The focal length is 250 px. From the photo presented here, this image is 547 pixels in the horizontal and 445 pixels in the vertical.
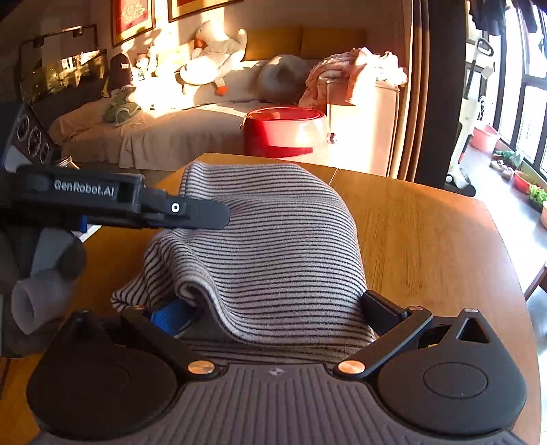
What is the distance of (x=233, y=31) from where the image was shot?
1.35 m

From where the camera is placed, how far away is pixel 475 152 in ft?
7.20

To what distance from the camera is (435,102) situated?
0.94 m

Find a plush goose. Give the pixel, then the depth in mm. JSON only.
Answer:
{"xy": [215, 54], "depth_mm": 1355}

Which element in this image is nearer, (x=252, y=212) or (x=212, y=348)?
(x=212, y=348)

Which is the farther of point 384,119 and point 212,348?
point 384,119

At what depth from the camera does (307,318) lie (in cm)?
12.1

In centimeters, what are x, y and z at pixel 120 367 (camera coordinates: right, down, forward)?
(-4.0, 3.5, 5.0)

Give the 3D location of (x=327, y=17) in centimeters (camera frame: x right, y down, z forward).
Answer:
(30.5, -130.7, 111.6)

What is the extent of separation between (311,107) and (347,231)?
824 millimetres

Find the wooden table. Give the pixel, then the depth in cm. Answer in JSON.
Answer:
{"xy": [427, 240], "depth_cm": 25.5}

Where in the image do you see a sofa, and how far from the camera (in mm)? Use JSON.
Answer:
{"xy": [191, 116], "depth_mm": 1153}

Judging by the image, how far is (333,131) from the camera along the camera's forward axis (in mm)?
791

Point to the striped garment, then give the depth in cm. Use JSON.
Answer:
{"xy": [274, 246], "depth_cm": 16.5}

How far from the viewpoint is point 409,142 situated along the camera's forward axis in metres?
0.89

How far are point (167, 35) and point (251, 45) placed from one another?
90.3 cm

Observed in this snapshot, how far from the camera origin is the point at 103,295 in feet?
0.67

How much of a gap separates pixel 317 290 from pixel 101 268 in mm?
242

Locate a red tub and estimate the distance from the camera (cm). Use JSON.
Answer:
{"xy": [283, 131], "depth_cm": 58.3}

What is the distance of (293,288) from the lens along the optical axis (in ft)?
0.43

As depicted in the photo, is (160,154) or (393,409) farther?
(160,154)

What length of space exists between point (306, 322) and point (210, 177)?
0.17 m
